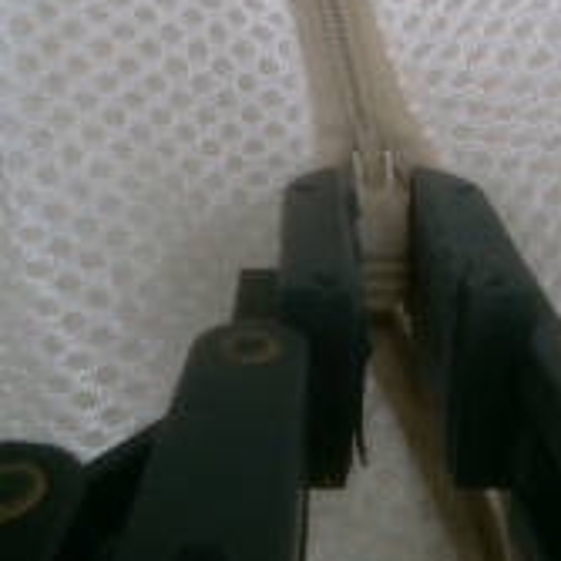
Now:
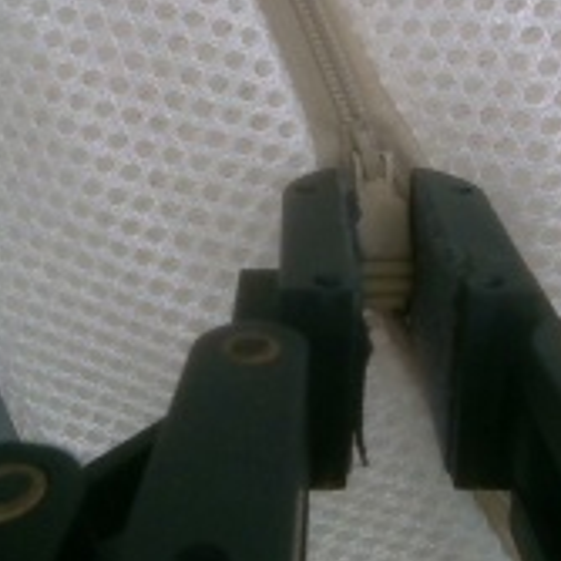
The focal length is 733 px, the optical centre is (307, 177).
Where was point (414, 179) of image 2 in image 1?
on the gripper
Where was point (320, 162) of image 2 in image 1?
moved
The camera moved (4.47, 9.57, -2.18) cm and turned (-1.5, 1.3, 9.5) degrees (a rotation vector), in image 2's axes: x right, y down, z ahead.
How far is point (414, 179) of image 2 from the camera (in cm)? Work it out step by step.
In image 1: it moves with the camera, so can't triangulate
Depth ≈ 9.5 cm
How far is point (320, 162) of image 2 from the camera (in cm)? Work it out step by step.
In image 1: it moved, so can't triangulate
Depth ≈ 10.0 cm
